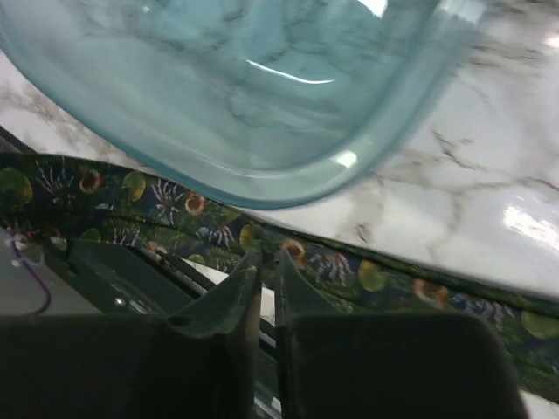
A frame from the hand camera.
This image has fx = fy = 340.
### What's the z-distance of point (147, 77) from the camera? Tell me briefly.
It's 25.0 centimetres away.

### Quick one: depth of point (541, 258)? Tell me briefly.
17.6 centimetres.

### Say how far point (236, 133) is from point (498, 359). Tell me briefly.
Somewhere around 21.8 centimetres.

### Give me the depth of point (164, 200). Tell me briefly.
It's 27.5 centimetres away.

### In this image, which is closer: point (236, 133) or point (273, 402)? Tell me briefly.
I'd say point (236, 133).

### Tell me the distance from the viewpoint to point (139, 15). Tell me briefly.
It's roughly 23.2 centimetres from the lens.

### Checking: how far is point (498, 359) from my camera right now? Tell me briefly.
3.1 centimetres.

